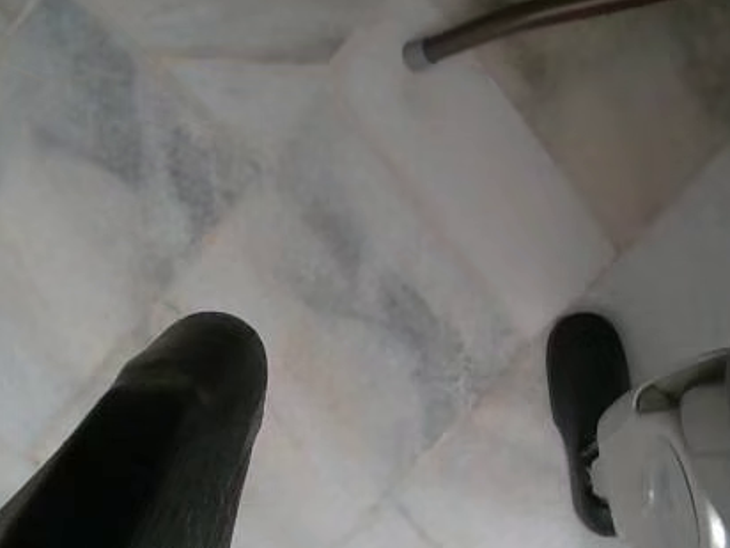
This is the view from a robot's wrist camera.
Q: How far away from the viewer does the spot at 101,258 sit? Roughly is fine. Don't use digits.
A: six hundred eighty-nine millimetres
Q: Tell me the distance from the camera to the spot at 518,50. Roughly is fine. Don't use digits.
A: six hundred twenty-eight millimetres
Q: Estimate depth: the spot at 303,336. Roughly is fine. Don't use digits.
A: six hundred fifty-three millimetres
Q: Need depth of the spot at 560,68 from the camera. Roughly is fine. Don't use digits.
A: six hundred twenty-one millimetres
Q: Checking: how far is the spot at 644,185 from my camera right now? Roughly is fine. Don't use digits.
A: six hundred four millimetres
